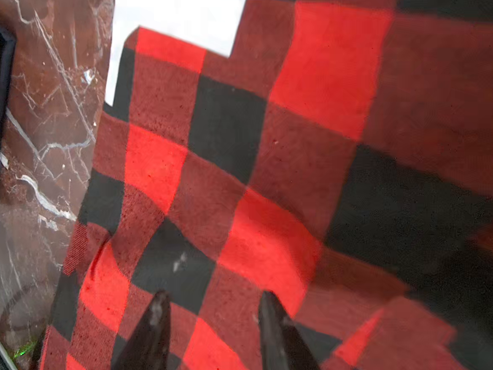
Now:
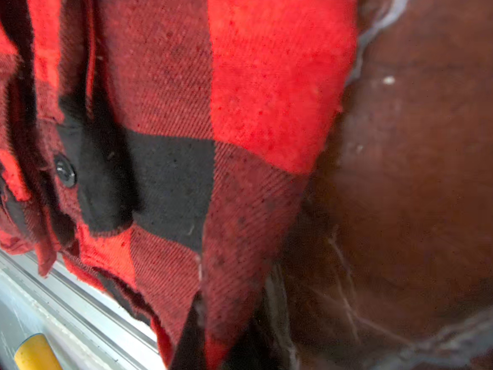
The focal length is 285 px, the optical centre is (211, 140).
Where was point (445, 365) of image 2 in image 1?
out of view
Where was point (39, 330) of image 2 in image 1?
out of view
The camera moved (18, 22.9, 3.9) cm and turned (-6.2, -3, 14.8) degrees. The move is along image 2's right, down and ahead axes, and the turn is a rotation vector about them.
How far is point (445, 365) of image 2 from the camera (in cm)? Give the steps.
Same point in image 1: out of view, so can't triangulate
Depth: about 7.0 cm
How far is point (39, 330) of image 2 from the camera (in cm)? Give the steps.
Same point in image 1: out of view, so can't triangulate
Depth: about 27.3 cm
